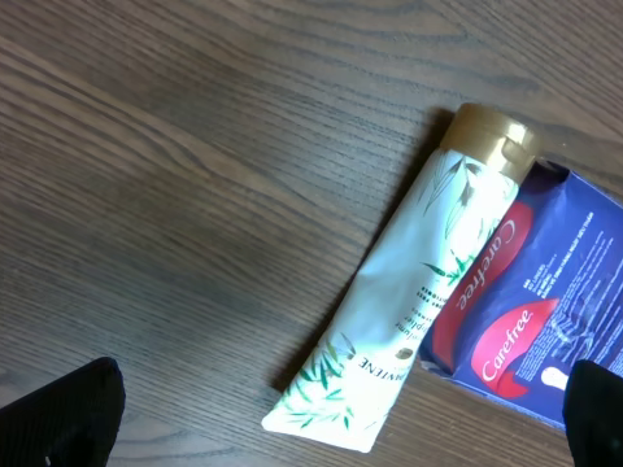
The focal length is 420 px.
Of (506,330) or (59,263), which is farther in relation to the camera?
(59,263)

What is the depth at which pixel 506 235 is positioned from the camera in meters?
0.21

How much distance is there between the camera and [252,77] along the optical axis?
0.23 meters

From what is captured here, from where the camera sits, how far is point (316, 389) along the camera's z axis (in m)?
0.23

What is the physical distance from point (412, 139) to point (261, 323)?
13.8 centimetres

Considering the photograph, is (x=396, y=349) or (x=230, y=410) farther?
(x=230, y=410)

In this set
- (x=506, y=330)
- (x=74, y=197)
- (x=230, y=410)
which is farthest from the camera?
(x=230, y=410)

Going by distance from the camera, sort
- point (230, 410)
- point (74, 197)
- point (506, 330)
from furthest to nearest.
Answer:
1. point (230, 410)
2. point (74, 197)
3. point (506, 330)

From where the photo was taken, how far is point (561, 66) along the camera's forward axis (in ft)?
0.79

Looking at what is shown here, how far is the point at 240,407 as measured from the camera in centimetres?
25.9

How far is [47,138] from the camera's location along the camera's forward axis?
22.1 cm

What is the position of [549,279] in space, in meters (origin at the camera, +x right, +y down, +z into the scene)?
(0.119, 0.023, 0.203)

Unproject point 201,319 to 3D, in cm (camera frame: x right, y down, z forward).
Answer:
(-6.3, 5.0, 24.6)

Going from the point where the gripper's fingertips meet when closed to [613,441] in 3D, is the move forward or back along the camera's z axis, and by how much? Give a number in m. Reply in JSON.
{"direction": "back", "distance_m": 0.025}

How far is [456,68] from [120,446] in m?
0.30

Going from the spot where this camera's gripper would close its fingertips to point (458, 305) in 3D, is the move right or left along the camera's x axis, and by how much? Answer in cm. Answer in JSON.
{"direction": "right", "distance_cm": 7.4}

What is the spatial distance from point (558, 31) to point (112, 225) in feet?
0.90

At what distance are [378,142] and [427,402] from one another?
17.1 cm

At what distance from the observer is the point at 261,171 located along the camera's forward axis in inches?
9.22

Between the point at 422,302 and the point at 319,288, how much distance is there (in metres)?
0.07

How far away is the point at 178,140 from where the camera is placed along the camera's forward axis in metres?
0.23

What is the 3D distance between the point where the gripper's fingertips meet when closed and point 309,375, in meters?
0.14

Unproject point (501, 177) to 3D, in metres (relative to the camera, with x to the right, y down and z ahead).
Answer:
(0.093, -0.028, 0.200)

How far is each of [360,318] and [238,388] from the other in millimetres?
89

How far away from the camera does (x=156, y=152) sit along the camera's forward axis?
227 millimetres

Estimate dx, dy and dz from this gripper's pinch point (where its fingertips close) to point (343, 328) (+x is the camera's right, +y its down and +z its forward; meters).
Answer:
(0.013, 0.019, 0.138)

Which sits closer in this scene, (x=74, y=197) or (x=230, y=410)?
(x=74, y=197)
